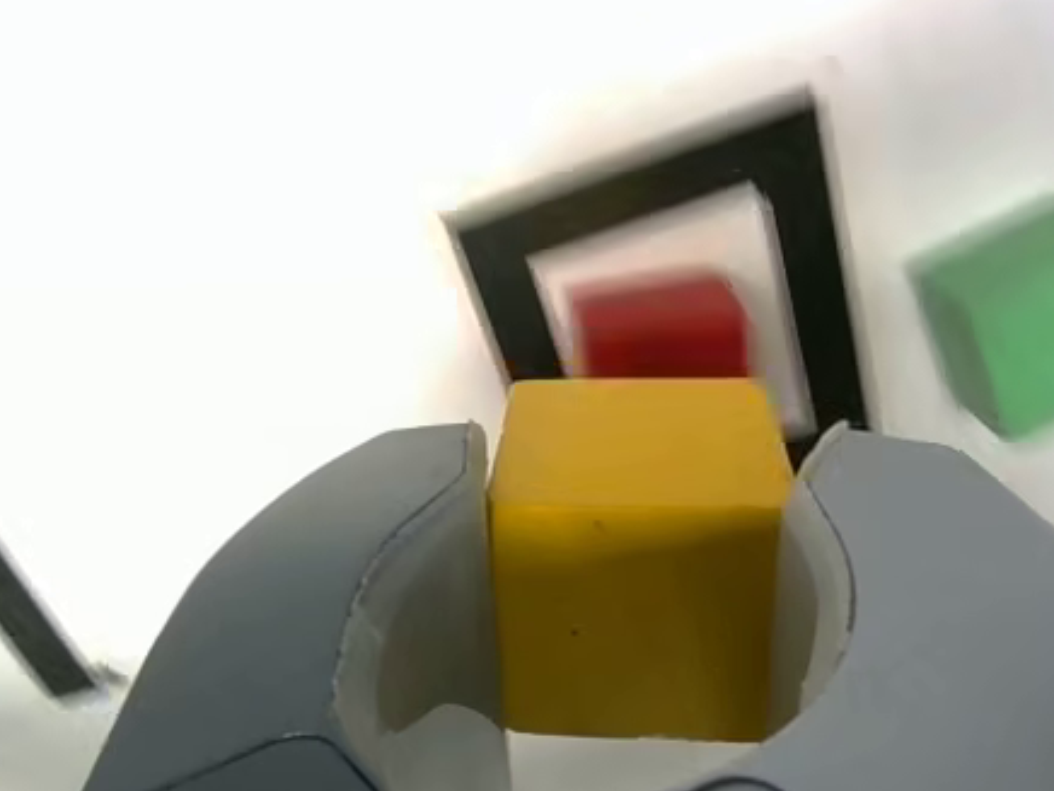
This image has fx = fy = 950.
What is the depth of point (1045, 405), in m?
0.225
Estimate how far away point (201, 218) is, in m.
0.247
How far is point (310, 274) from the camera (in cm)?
25.4
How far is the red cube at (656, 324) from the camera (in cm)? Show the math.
True span: about 4.5 cm
Endpoints: (574, 324), (748, 324)
Span in the image = 748 - 574 = 174 px
Distance = focal length * true span / span in the image = 950 * 4.5 / 174 = 24.6 cm
